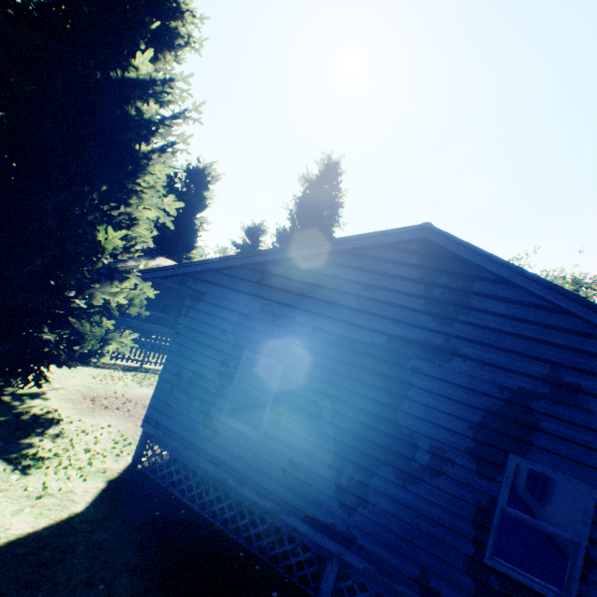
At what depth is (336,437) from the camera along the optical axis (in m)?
5.50

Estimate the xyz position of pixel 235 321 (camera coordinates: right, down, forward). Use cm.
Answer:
(-145, 53, 688)

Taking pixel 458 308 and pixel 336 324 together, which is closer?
pixel 458 308

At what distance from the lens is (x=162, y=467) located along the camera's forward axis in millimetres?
7328

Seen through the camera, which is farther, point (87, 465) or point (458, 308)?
point (87, 465)

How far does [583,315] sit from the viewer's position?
163 inches

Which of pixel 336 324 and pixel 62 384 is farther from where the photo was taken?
pixel 62 384

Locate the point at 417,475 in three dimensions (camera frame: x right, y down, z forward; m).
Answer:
(1.95, 2.90, 4.89)

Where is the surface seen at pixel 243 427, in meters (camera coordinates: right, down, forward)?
(-1.15, 2.71, 6.27)

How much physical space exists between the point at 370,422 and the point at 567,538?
292cm

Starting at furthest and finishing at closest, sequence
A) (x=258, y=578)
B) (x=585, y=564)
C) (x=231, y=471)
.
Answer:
1. (x=231, y=471)
2. (x=258, y=578)
3. (x=585, y=564)

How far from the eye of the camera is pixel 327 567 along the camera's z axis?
5.09m

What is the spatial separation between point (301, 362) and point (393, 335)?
1.87 metres

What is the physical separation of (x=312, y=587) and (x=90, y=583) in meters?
3.48

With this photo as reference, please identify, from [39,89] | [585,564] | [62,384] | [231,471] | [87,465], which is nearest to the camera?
[585,564]

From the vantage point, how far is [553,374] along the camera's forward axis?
452 centimetres

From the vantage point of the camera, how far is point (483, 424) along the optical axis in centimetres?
471

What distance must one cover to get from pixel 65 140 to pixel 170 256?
30135 mm

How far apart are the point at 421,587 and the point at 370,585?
82 cm

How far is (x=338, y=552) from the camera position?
4984 millimetres

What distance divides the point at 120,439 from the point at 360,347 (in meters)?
7.00

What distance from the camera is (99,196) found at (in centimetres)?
704

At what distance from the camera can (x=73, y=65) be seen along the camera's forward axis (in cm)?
704
